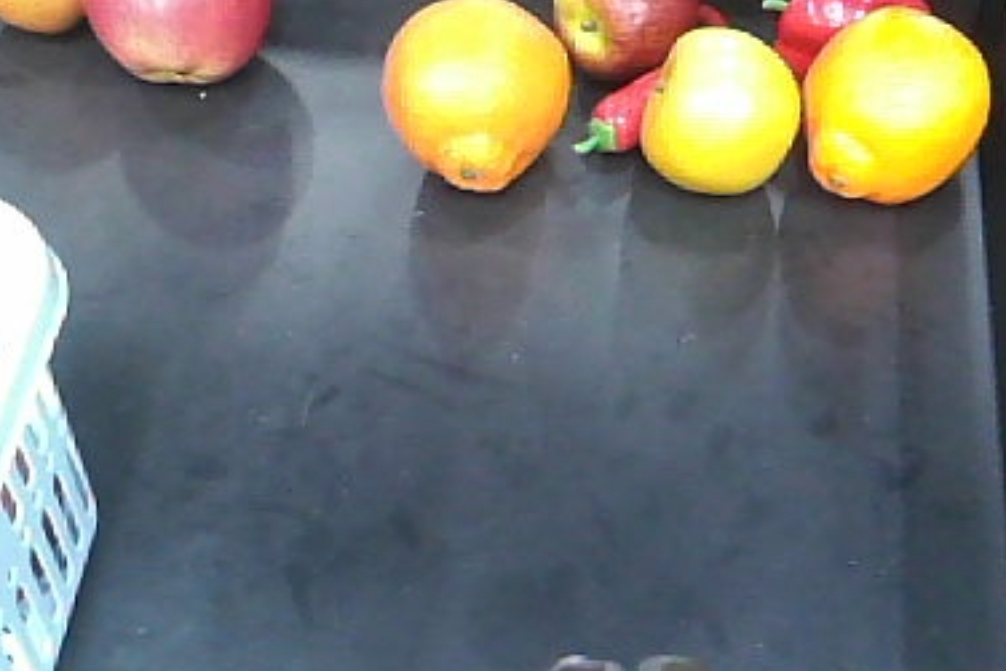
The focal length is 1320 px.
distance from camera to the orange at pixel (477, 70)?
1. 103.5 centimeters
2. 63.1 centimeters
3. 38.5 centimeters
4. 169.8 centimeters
2

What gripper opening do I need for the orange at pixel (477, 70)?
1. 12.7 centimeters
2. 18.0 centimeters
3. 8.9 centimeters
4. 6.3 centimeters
3

